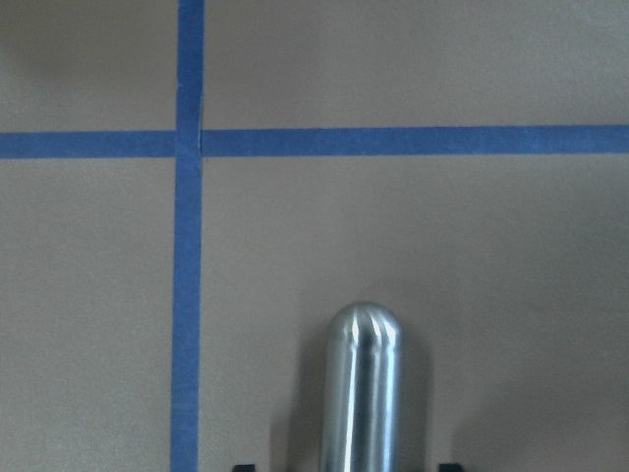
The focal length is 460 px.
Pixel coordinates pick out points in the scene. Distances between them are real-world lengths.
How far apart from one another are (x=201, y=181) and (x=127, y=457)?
102 millimetres

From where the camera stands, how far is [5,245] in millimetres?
168

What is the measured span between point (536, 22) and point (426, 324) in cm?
11.0

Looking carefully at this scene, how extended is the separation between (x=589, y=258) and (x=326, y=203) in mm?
90

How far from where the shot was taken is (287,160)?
0.161 m

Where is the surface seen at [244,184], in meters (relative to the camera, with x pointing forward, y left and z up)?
(0.162, 0.025, 0.019)

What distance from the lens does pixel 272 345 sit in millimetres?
159

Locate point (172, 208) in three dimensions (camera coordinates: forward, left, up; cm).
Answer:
(16.3, 5.1, 1.1)

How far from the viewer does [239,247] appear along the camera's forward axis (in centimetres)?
16.1

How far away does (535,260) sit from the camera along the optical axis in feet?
0.505

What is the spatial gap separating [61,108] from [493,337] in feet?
0.571

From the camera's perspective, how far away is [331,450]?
14.6cm

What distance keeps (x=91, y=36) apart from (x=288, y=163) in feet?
0.287

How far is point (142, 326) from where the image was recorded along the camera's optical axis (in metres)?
0.163

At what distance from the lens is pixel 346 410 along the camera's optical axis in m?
0.143

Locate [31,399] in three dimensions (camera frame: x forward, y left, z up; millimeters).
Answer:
(165, 103, -58)

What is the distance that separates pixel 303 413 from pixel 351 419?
0.89 inches

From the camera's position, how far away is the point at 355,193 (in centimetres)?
15.9
